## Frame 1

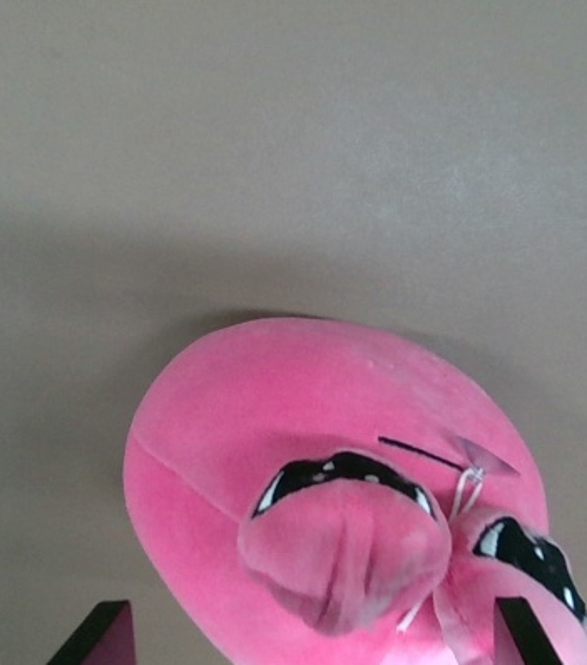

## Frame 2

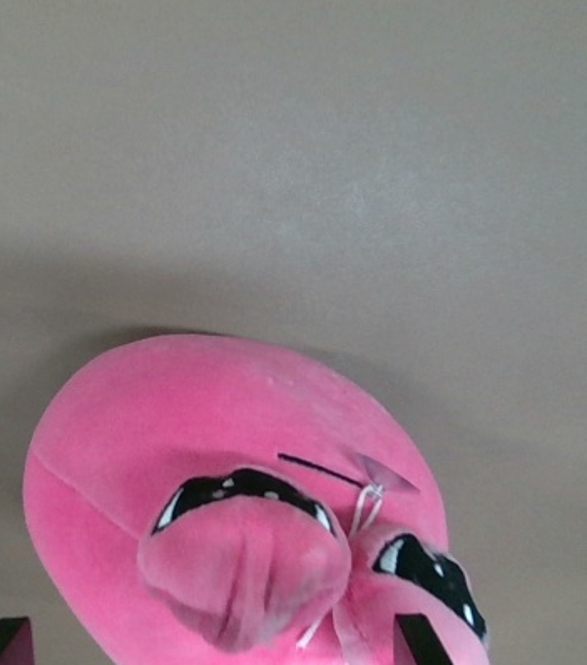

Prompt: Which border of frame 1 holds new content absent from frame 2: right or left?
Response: Left

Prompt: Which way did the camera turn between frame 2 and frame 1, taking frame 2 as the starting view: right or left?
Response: Left

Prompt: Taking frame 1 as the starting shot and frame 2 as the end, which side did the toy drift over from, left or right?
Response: Right

